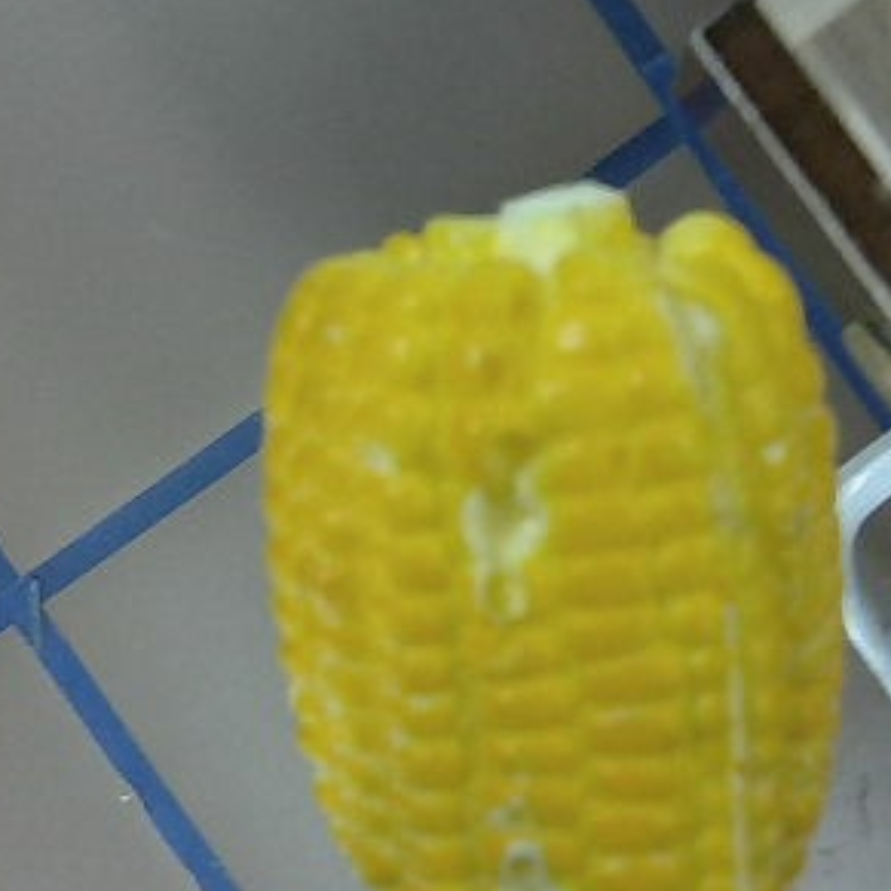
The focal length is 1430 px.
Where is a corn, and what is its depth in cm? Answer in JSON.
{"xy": [555, 525], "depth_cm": 10.7}
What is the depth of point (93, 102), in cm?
42.3
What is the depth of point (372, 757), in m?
0.116
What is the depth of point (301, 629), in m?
0.120
